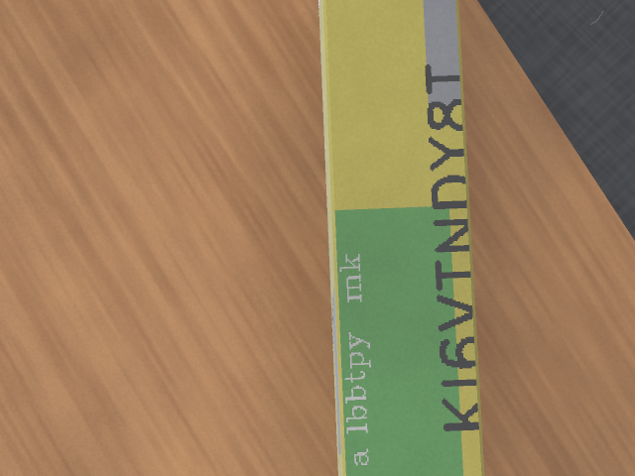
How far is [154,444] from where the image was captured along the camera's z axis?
0.475m

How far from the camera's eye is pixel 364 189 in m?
0.394

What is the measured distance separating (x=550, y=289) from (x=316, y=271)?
2.83 inches

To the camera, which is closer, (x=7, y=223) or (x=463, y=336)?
(x=463, y=336)

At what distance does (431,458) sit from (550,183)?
0.132 m

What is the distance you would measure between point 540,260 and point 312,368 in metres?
0.077

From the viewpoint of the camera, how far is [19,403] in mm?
477

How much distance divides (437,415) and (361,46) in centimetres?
9.5

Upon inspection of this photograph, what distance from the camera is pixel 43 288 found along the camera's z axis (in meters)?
0.482

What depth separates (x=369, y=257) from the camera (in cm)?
39.1

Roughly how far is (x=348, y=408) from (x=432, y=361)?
23 mm

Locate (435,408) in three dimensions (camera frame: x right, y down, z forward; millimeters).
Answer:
(29, 42, 386)

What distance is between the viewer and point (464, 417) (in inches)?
15.17

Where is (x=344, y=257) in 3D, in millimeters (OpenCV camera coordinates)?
(7, 5, 391)

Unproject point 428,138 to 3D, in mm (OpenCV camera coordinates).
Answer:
(28, -25, 395)

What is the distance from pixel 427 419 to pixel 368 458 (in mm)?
17

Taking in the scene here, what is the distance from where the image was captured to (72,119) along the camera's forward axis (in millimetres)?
490

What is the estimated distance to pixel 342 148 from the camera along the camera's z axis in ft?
1.296

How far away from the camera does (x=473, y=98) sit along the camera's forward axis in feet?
1.610

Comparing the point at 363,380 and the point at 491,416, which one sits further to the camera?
the point at 491,416

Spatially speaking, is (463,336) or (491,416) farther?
(491,416)
